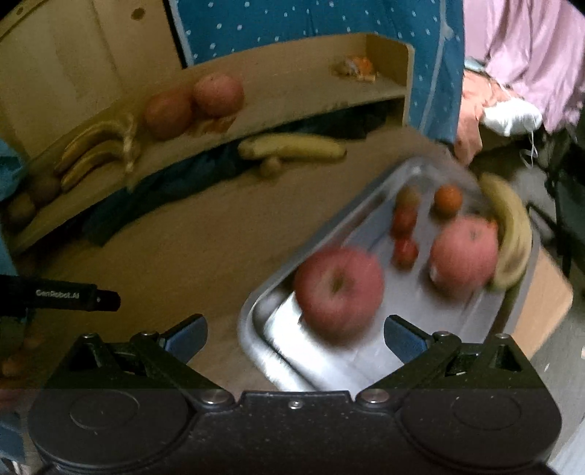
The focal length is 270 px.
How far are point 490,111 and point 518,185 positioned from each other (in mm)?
560

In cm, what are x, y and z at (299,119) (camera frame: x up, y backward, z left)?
(18.0, -34.0, -0.7)

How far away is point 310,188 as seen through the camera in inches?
12.63

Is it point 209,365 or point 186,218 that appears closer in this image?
point 209,365

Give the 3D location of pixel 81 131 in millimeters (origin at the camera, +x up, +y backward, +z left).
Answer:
(171, -269, 302)

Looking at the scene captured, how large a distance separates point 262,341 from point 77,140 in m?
0.355

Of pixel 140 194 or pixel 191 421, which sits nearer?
pixel 191 421

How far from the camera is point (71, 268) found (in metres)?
0.299

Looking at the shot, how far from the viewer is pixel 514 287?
0.206 m

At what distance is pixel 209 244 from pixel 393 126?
331mm

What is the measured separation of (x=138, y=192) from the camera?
0.994 feet

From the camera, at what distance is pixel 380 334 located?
0.215 metres

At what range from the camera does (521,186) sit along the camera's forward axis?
122.0 centimetres

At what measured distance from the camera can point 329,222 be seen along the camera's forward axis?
27.4 centimetres

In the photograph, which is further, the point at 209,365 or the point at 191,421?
the point at 209,365

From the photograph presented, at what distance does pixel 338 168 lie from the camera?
0.336 m

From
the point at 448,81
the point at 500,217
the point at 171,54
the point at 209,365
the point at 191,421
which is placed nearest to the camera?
the point at 191,421

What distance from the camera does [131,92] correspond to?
0.960ft

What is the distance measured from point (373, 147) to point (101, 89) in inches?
16.14

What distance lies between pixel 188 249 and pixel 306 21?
14.92 inches

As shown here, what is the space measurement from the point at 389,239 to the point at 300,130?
195 mm

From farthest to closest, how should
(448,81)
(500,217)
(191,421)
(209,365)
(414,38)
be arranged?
1. (448,81)
2. (414,38)
3. (500,217)
4. (209,365)
5. (191,421)

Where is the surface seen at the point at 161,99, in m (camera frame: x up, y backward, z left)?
(0.191, -0.274, 0.168)
